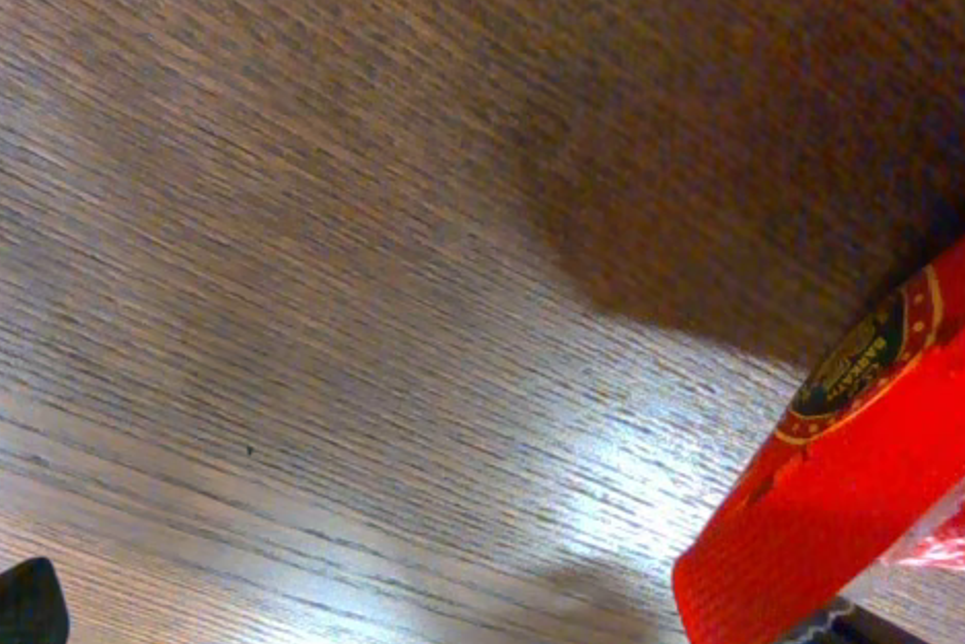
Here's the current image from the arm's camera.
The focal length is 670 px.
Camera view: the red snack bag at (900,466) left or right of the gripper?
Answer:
right
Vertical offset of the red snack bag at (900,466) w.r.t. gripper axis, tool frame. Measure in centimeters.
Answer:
up 2.9 cm
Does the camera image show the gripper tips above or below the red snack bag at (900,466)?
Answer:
below
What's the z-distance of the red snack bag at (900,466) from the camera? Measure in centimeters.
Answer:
7.3 cm
